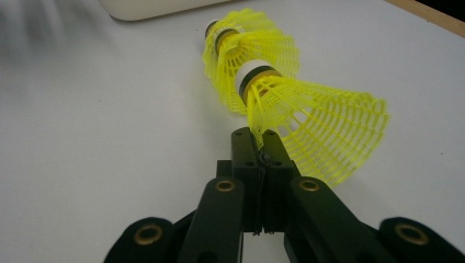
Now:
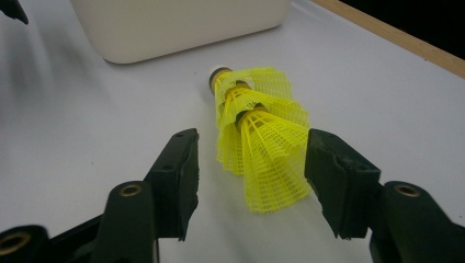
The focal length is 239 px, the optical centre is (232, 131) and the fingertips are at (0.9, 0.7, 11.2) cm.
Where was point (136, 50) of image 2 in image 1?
[141, 7]
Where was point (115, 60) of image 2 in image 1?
[122, 17]
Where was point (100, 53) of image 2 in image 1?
[107, 9]
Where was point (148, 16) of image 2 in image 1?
out of view
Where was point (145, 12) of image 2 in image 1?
out of view
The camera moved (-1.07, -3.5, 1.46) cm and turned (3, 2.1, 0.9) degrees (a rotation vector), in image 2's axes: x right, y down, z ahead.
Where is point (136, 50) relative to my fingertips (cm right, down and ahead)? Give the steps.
Match in image 1: (141, 7)
Lens distortion: small
With the camera's turn undone = (141, 7) rotated by (-3, -2.1, -0.9) degrees = (131, 22)
Shift in y = 22 - 50 = -28 px
Pixels from centre = 22 - 131 = -109 px
Depth = (focal length * move down - pixels from centre * move ahead) / shift = (239 * (-3.5) - (-109) * 1.46) / (-28) = (-836.5 - (-159.14)) / (-28) = -677.36 / (-28) = 24.2 cm
Right of the camera = (x - centre x) * depth / focal length = (136 - 232) * 24.2 / 239 = -9.7 cm
Down from the camera = (y - centre y) * depth / focal length = (50 - 131) * 24.2 / 239 = -8.2 cm
From the fingertips = (right, down, depth) - fingertips = (-9.7, -8.2, 24.2) - (0.9, 0.7, 11.2) = (-10.6, -8.9, 13.0) cm
Is that point where the fingertips would close? no
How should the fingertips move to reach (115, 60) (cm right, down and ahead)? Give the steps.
Match in image 1: (122, 17)
Lens distortion: small
With the camera's turn undone = (122, 17) rotated by (-3, -2.1, -0.9) degrees = (112, 32)
Shift in y = 32 - 60 = -28 px
Pixels from centre = 32 - 131 = -99 px
Depth = (focal length * move down - pixels from centre * move ahead) / shift = (239 * (-3.5) - (-99) * 1.46) / (-28) = (-836.5 - (-144.54)) / (-28) = -691.96 / (-28) = 24.7 cm
Right of the camera = (x - centre x) * depth / focal length = (115 - 232) * 24.7 / 239 = -12.1 cm
Down from the camera = (y - centre y) * depth / focal length = (60 - 131) * 24.7 / 239 = -7.3 cm
From the fingertips = (right, down, depth) - fingertips = (-12.1, -7.3, 24.7) - (0.9, 0.7, 11.2) = (-13.0, -8.0, 13.5) cm
Is that point where the fingertips would close? no
